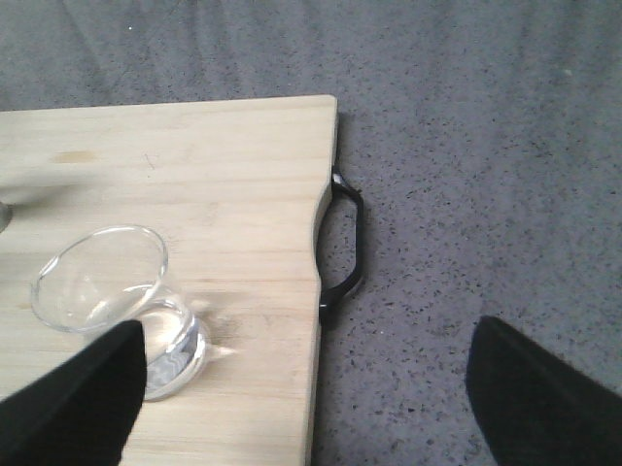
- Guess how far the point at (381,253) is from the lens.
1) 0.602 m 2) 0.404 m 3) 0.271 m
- 3)
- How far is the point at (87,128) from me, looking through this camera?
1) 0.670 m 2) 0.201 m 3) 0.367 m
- 3)
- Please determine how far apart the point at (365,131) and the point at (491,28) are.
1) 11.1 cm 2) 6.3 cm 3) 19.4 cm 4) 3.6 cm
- 3)
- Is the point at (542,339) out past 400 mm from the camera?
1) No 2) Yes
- 1)
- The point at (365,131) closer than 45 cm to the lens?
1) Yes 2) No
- 1)
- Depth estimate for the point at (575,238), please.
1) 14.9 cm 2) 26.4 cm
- 2)
